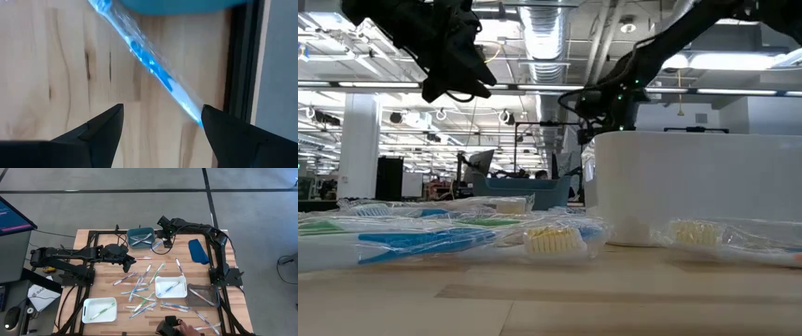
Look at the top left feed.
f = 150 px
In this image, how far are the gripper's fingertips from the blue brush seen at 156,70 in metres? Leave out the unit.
0.056

